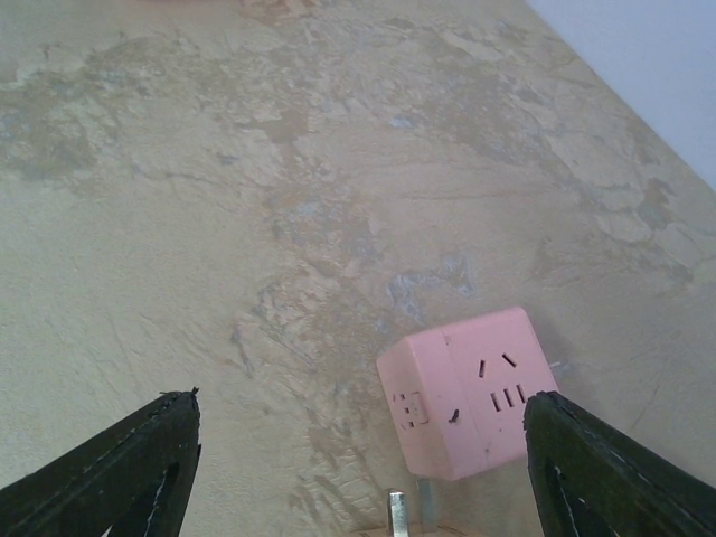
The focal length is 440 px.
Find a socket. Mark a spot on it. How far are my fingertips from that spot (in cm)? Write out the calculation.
Where the fingertips would meet: pixel (361, 418), depth: about 9.6 cm
Socket: pixel (459, 380), depth: about 17.9 cm
Forward = object depth - fingertip depth = 17.9 - 9.6 = 8.3 cm
Right of the fingertips: about 4.1 cm
Down from the fingertips: about 1.4 cm
Distance = sqrt(forward^2 + right^2 + down^2) = sqrt(8.3^2 + 4.1^2 + 1.4^2) = 9.4 cm
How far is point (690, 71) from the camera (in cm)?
31.3
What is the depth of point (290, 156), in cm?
27.4
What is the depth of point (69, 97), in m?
0.260
